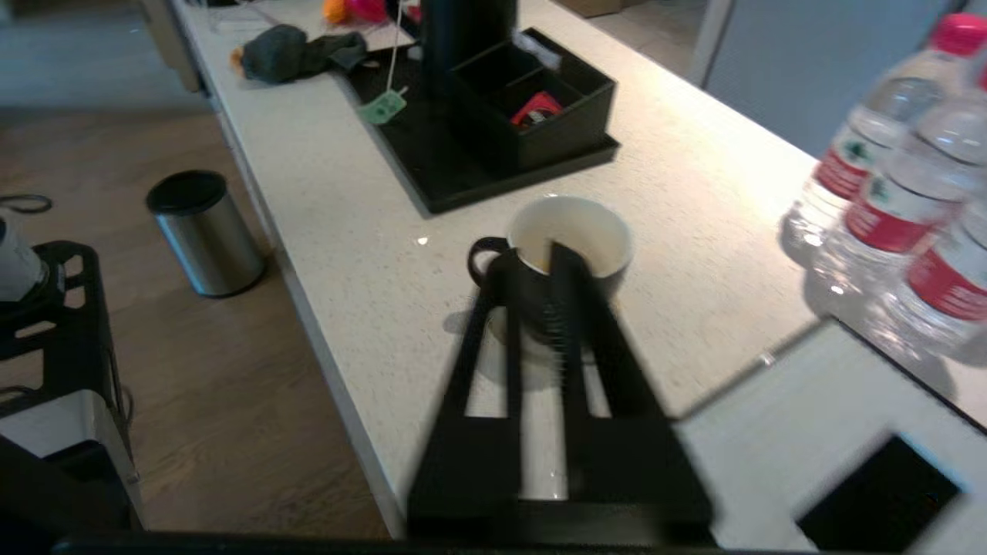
* **width of the bin:** 21 cm
* **the bin depth from viewpoint:** 135 cm
* **max dimension of the bin:** 38 cm
* **the green tag–the bin distance:** 98 cm
